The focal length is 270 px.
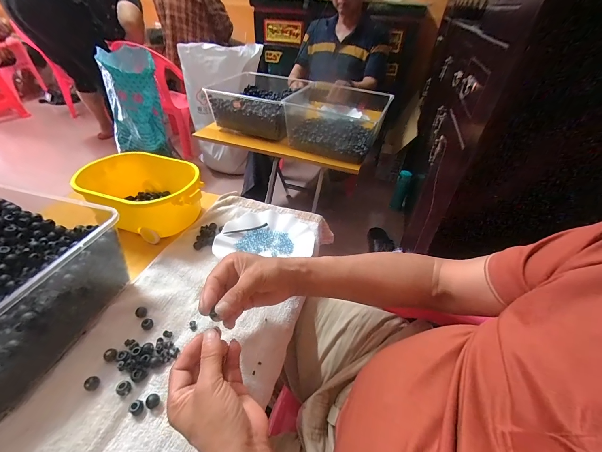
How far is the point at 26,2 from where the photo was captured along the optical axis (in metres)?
1.38

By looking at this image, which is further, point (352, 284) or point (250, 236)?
point (250, 236)

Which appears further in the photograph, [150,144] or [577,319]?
[150,144]

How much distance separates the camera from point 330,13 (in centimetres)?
137.9

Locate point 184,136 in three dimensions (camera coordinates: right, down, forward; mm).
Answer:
(-744, -571, 1743)

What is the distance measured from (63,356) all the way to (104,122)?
222.3 centimetres

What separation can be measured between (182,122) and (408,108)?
4.411ft

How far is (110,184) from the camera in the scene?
59.6 cm

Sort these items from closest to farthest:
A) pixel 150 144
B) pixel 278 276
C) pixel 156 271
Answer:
pixel 278 276 → pixel 156 271 → pixel 150 144

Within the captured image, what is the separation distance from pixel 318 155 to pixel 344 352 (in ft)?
2.05

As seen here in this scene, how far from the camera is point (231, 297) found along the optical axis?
12.74 inches

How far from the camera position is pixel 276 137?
3.239 ft

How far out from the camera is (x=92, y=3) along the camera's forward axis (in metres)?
1.46

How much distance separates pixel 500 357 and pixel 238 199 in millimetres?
562

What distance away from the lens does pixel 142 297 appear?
0.44 m

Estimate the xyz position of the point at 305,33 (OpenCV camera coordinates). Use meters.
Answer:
(0.022, -1.057, 1.500)

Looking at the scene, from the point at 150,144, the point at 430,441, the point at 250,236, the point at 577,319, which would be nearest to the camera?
the point at 577,319

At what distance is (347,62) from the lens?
139.9cm

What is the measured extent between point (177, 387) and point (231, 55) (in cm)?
154.4

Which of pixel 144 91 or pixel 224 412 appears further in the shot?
pixel 144 91

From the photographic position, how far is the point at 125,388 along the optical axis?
1.117 ft

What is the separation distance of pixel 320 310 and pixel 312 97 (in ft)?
3.60

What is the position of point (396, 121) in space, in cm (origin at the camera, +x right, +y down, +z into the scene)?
(56.8, -61.6, 162.1)
